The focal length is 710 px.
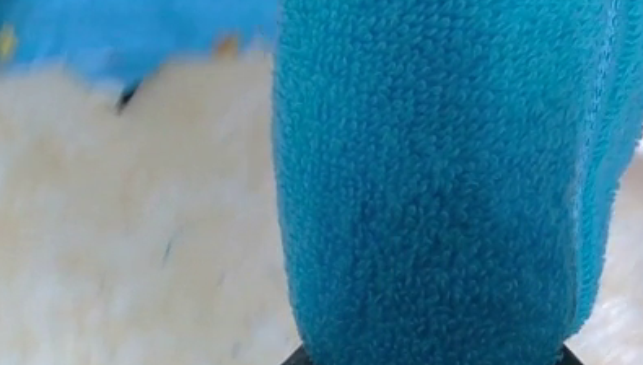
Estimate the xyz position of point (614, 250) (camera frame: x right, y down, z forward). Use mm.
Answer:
(138, 32, 314)

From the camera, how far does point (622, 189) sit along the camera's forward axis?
31.3cm

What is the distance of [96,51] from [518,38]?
0.287m

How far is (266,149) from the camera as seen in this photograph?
0.340 metres

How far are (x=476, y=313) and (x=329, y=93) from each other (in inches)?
1.37

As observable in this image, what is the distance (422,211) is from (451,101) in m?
0.014

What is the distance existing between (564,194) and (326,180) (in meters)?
0.032

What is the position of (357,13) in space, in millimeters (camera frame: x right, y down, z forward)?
(5, -20, 87)

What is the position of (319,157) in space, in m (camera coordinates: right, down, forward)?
(0.000, -0.003, 0.094)

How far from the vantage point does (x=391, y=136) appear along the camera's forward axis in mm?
88

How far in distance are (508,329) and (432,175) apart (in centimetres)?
2.5

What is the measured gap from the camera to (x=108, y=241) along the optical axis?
1.160ft

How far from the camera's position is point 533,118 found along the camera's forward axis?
0.087 metres

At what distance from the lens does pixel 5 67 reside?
356 mm

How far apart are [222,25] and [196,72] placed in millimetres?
25

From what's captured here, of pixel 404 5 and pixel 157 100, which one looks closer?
pixel 404 5

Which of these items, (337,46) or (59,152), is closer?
(337,46)

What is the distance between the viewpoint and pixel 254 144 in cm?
34.1

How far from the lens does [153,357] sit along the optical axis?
0.351 meters

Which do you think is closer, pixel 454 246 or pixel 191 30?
pixel 454 246

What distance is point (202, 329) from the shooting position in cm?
34.7
